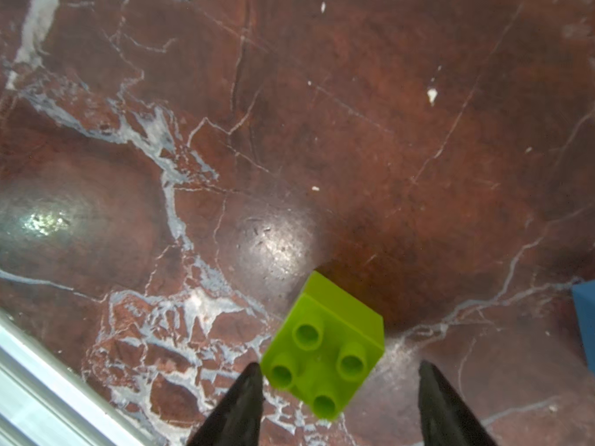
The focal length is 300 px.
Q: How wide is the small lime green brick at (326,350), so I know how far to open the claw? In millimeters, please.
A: 30 millimeters
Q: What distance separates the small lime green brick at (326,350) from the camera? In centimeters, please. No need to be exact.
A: 9 centimeters
